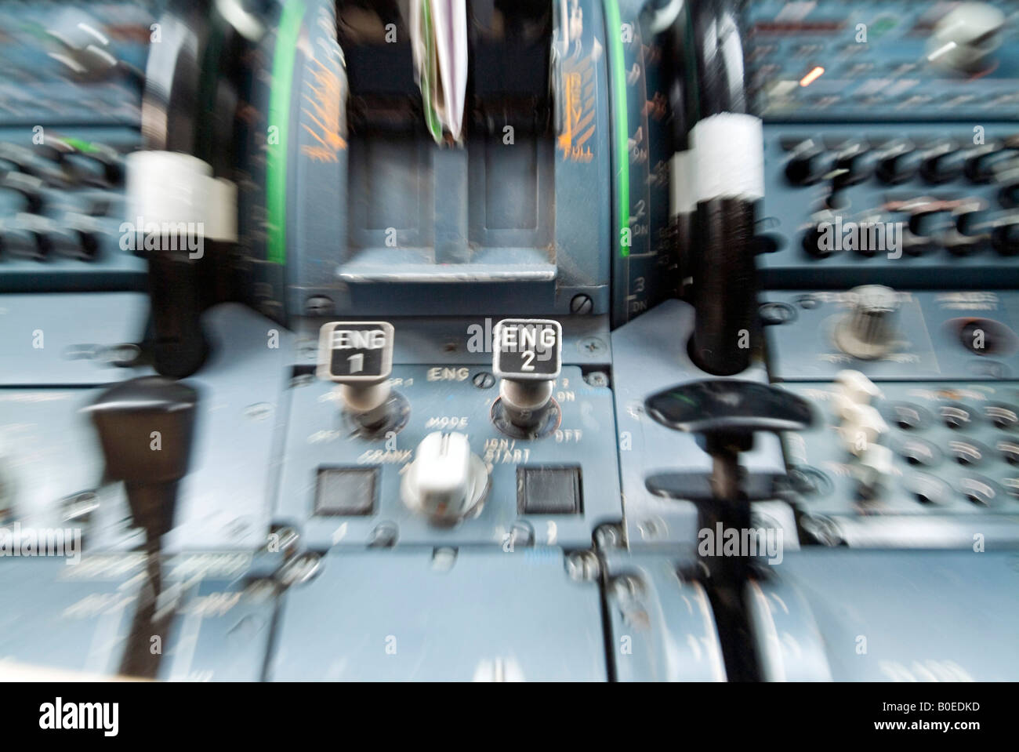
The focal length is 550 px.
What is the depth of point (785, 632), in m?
0.142
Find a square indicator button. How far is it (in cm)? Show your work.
Pixel: (346, 491)
Endpoints: (315, 499), (377, 484)
Apparent size = sqrt((377 - 315)^2 + (499 - 484)^2) = 64 px
True size ≈ 2.0 cm
Distance from the camera = focal length * true size / apparent size = 550 * 2.0 / 64 = 17.2 cm
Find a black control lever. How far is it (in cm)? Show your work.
Pixel: (727, 501)
Endpoints: (726, 379), (734, 679)
Apparent size = sqrt((734 - 726)^2 + (679 - 379)^2) = 300 px
True size ≈ 7.9 cm
Distance from the camera = focal length * true size / apparent size = 550 * 7.9 / 300 = 14.5 cm
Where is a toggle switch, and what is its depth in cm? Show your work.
Pixel: (527, 375)
Endpoints: (524, 436), (529, 319)
Apparent size = sqrt((529 - 524)^2 + (436 - 319)^2) = 117 px
True size ≈ 3.3 cm
Distance from the camera = focal length * true size / apparent size = 550 * 3.3 / 117 = 15.5 cm
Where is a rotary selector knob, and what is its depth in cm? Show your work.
Pixel: (445, 479)
Endpoints: (444, 524), (447, 433)
Apparent size = sqrt((447 - 444)^2 + (524 - 433)^2) = 91 px
True size ≈ 2.5 cm
Distance from the camera = focal length * true size / apparent size = 550 * 2.5 / 91 = 15.1 cm
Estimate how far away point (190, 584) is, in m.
0.154
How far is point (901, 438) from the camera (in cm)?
17.8
